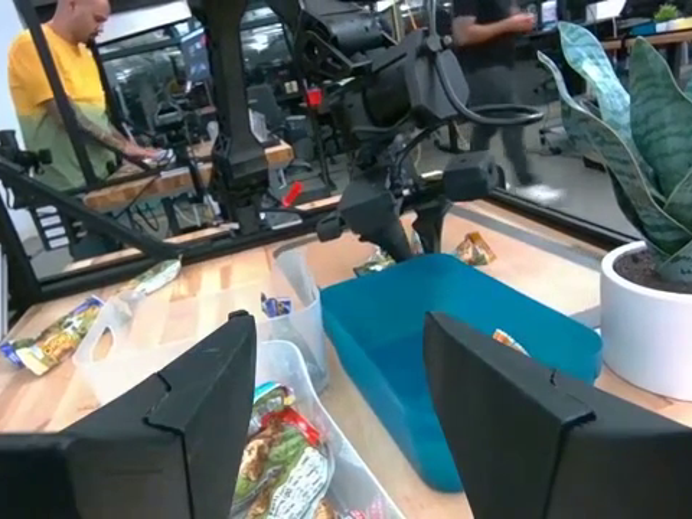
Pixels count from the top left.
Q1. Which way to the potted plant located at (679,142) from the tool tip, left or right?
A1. Right.

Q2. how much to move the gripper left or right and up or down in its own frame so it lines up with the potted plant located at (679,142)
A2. 20.6 centimeters right; 2.5 centimeters up.

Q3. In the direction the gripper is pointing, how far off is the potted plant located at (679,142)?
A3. 18.0 centimeters.

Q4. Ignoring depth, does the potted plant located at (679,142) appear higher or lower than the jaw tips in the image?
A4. Higher.

